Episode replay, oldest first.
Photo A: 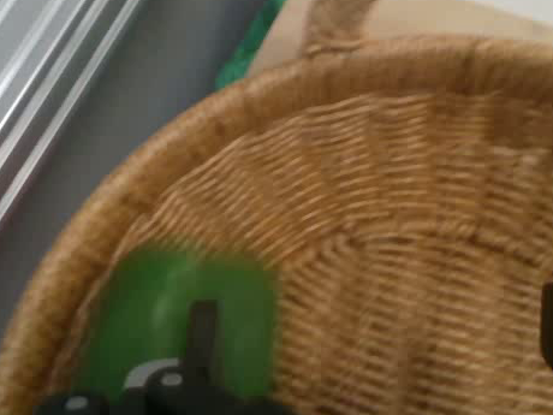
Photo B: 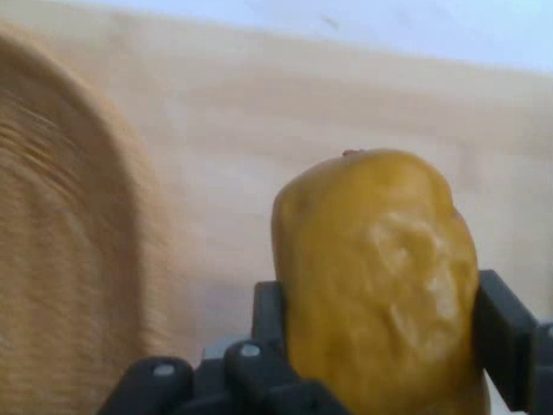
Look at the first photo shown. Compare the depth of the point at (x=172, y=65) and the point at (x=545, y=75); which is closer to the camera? the point at (x=545, y=75)
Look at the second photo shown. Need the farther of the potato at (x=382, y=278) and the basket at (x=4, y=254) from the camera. the basket
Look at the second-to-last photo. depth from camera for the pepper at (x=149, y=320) 233 millimetres
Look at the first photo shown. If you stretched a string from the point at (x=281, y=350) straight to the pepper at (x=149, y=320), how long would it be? 65 millimetres
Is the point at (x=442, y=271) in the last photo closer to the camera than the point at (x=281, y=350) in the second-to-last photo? yes
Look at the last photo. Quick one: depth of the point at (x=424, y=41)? 391 millimetres
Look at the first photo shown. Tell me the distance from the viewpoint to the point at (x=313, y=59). 239 millimetres
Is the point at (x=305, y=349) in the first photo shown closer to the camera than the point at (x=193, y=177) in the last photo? yes
